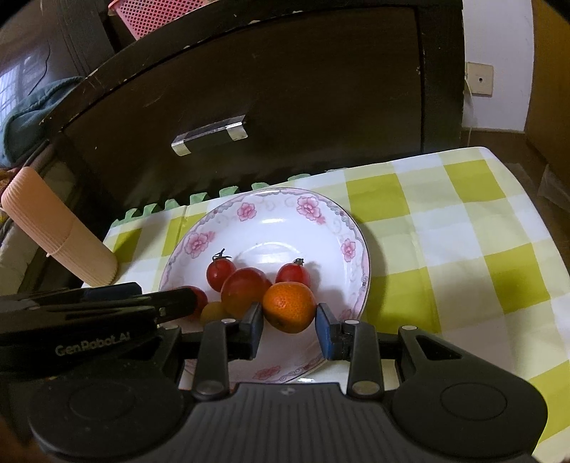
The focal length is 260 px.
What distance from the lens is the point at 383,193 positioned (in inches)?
9.68

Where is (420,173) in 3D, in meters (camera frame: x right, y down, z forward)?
(0.138, -0.077, 0.243)

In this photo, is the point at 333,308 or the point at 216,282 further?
the point at 216,282

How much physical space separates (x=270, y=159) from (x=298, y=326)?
0.211 metres

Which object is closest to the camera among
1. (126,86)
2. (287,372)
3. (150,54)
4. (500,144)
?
(287,372)

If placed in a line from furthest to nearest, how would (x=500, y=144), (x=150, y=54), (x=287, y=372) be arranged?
1. (x=500, y=144)
2. (x=150, y=54)
3. (x=287, y=372)

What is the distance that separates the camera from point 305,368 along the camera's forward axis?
15.0 centimetres

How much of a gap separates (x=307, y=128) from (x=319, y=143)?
2.2 cm

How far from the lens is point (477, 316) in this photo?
157 mm

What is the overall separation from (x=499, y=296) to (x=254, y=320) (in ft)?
0.613

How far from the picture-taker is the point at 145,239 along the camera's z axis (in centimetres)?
32.0

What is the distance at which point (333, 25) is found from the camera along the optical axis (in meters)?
0.162

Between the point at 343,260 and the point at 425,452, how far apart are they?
0.575 feet

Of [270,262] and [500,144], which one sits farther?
[500,144]

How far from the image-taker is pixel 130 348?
69mm

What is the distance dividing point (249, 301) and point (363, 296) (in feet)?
0.254

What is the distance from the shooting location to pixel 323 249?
0.733 feet

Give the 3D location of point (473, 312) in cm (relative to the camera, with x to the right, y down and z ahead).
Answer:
(14.2, 4.9, 16.0)

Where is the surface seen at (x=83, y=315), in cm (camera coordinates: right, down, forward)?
(-8.2, 2.7, 8.2)

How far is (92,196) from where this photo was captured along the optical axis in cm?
35.5

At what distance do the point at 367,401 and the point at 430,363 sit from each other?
0.078 ft

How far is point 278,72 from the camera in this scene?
0.674 feet
